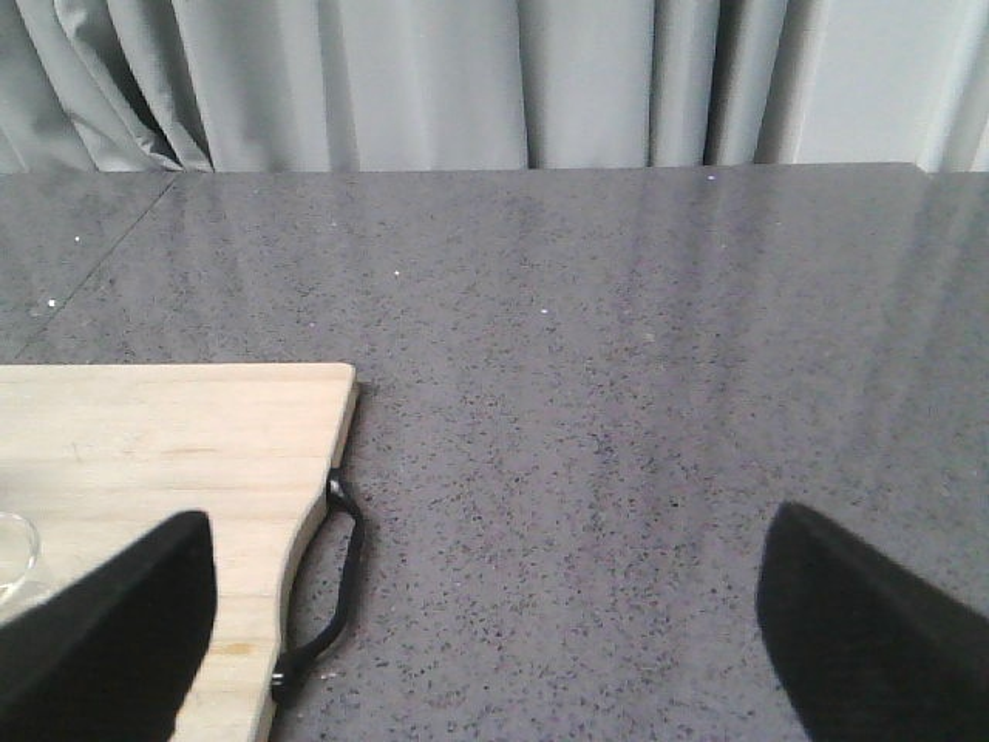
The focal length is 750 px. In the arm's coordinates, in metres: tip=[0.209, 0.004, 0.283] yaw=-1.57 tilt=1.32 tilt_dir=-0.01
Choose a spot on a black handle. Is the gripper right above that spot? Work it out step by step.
Black handle: pixel (294, 665)
Going straight down, the gripper lands: below the image
Gap right in the image ≈ -0.077 m
Gap up in the image ≈ 0.089 m
Image right, in the arm's axes = (cos(yaw), sin(yaw)) = (cos(-1.57), sin(-1.57)) = (0.001, -1.000)
Image up, in the arm's axes = (-sin(yaw), cos(yaw)) = (1.000, 0.001)
Move = gap right × image right + gap up × image up = -0.077 × (0.001, -1.000) + 0.089 × (1.000, 0.001) = (0.089, 0.077) m
New position = tip + move = (0.209, 0.004) + (0.089, 0.077) = (0.298, 0.081) m
Distance to move = √(0.089² + 0.077²) = 0.118 m
Lined up (within 0.02 m)? 0.118 ≥ 0.02, so no
